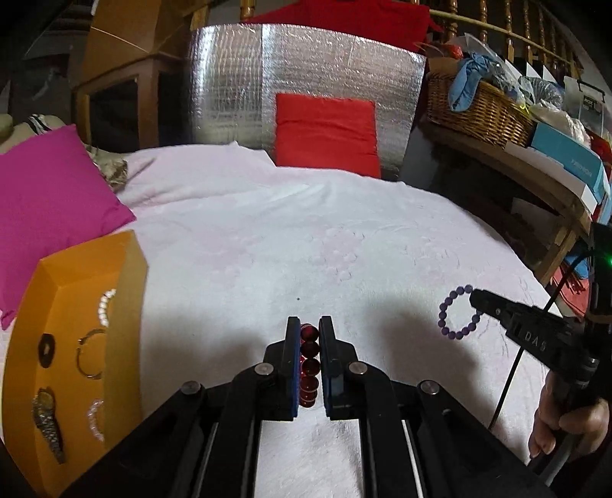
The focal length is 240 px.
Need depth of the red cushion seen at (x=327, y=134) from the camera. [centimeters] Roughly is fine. 77 centimeters
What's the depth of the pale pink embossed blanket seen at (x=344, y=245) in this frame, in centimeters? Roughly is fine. 37 centimeters
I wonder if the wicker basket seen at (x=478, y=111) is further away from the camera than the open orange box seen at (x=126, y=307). Yes
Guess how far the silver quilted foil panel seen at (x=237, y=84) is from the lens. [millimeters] 734 millimeters
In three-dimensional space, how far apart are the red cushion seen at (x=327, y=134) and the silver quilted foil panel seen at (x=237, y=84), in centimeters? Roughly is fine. 45 centimeters
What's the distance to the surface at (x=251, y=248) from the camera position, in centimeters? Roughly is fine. 35 centimeters
